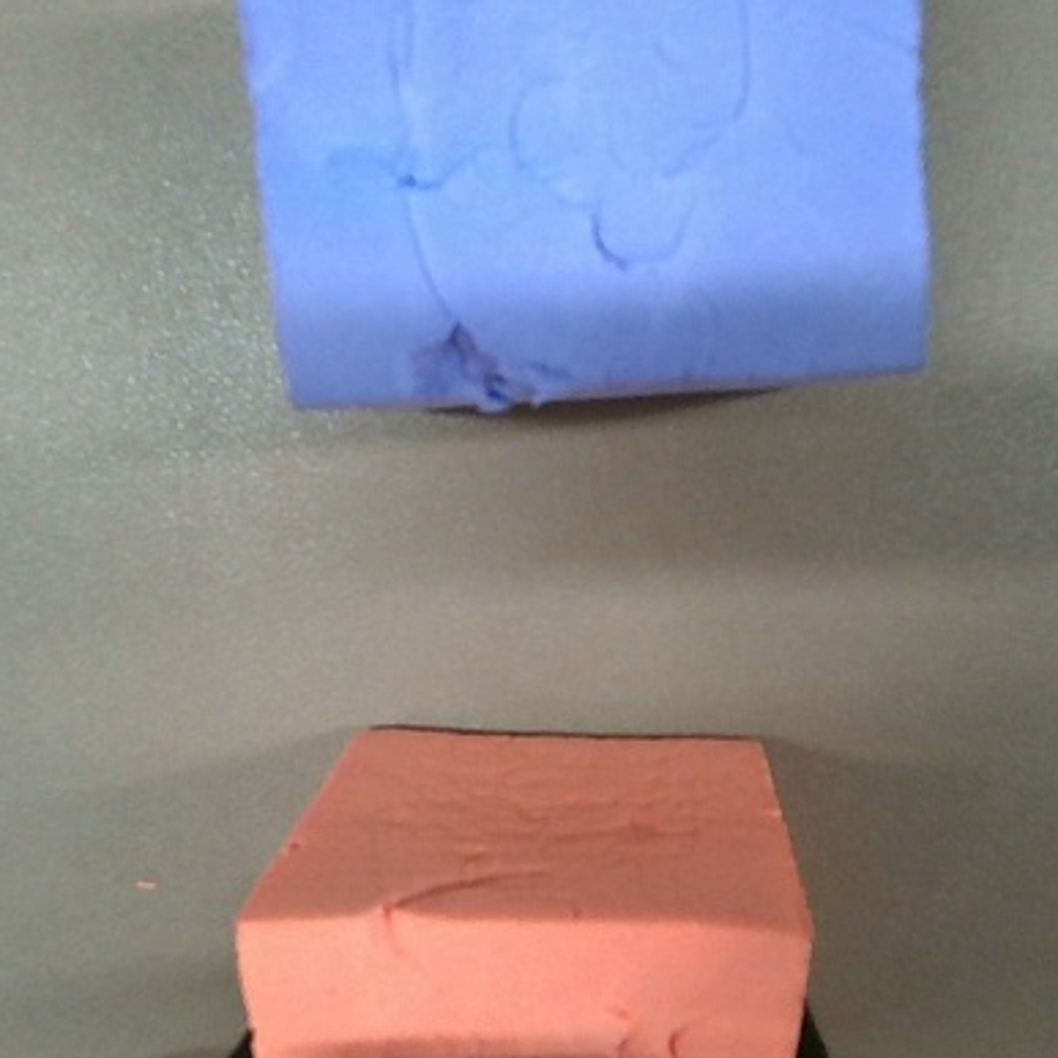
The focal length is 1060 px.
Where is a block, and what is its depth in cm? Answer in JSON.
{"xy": [526, 947], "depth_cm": 11.2}
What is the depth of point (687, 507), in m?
0.16
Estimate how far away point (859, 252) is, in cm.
9.7
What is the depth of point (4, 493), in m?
0.16
